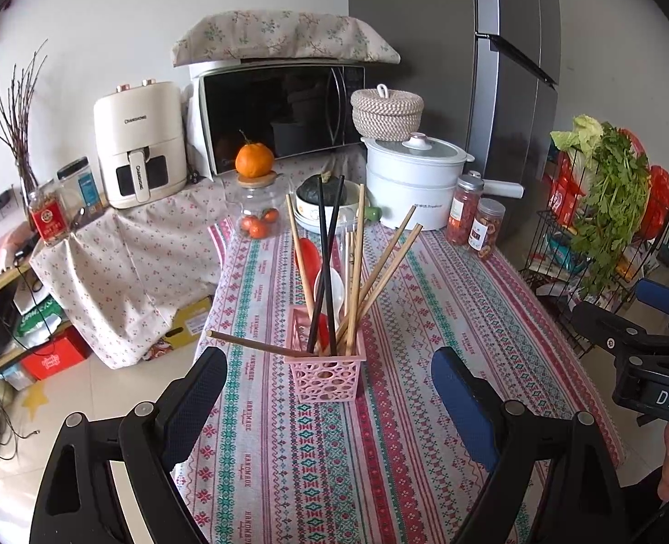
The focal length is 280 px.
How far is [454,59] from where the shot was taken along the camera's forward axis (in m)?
0.574

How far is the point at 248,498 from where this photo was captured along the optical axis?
0.696 feet

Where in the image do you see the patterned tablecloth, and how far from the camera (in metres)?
(413, 340), 0.389 metres

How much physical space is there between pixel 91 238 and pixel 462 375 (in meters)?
0.750

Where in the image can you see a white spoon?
(336, 285)

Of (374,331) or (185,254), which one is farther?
(185,254)

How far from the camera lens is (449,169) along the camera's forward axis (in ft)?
1.664

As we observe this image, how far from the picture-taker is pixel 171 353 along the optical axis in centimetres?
70.9

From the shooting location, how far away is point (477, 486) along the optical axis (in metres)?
0.211

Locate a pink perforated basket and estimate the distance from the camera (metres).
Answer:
[327, 374], 0.280 metres

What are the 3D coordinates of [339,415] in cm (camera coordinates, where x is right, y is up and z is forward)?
(0.7, -16.9, 30.1)

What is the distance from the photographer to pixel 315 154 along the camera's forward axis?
2.520ft

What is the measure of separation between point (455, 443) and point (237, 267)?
1.510ft

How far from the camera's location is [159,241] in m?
0.617

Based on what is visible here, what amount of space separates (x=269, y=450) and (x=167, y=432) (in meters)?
0.255

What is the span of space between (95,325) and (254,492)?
0.639 m

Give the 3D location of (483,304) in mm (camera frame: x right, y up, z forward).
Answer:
(260, -57, 439)

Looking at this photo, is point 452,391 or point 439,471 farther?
point 439,471

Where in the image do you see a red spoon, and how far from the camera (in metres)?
(310, 255), 0.297 metres

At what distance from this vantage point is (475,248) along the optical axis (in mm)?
531

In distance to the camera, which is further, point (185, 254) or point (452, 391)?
point (185, 254)
